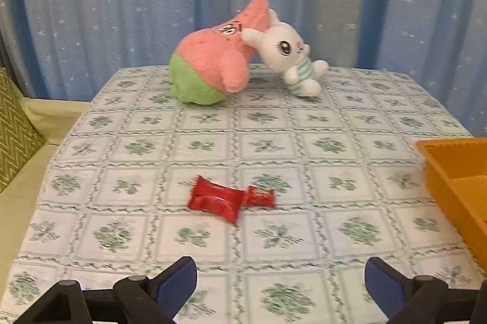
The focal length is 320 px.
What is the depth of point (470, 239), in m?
0.365
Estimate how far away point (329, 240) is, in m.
0.377
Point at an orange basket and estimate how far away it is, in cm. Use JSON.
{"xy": [477, 180], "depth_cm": 48.8}
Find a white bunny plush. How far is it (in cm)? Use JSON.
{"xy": [281, 49], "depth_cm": 56.4}
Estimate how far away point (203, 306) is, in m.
0.298
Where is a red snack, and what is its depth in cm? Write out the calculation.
Pixel: (212, 198)
Edges: (191, 191), (240, 208)
Apparent span = sqrt((240 - 191)^2 + (208 - 191)^2) = 52 px
Real span ≈ 6.4 cm
Depth = focal length * real span / apparent span = 320 * 6.4 / 52 = 39.4 cm
